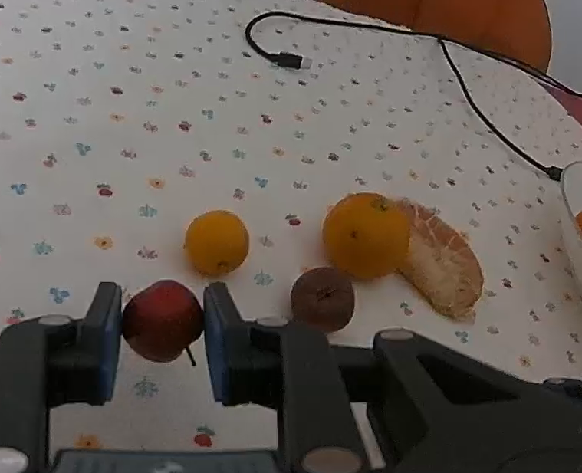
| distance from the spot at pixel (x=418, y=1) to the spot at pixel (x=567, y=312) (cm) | 63.9 |
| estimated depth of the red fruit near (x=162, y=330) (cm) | 12.9 |
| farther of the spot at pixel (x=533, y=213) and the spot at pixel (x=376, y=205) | spot at pixel (x=533, y=213) |
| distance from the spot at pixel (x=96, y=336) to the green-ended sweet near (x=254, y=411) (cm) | can't see any green-ended sweet |
